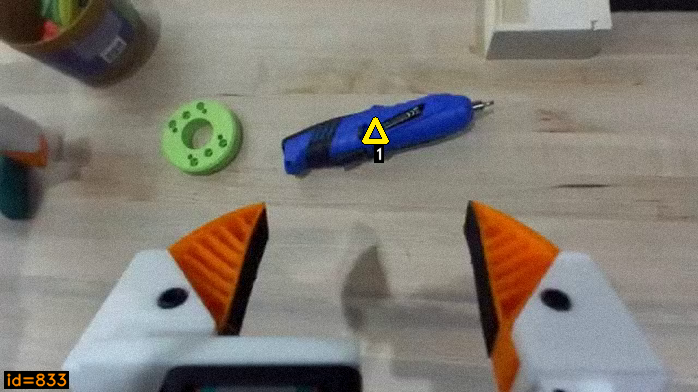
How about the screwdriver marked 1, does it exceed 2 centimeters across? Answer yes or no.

Yes.

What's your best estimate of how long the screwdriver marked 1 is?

About 23.1 centimeters.

